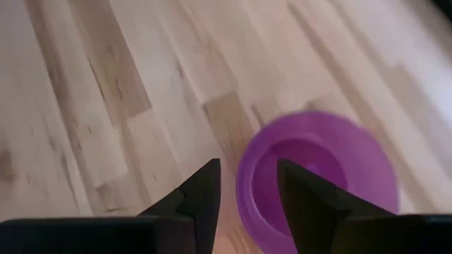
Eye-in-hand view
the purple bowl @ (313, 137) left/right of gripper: Right.
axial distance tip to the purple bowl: 10.6 centimeters.
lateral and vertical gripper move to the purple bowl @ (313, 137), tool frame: Right: 6.9 centimeters, down: 3.0 centimeters.
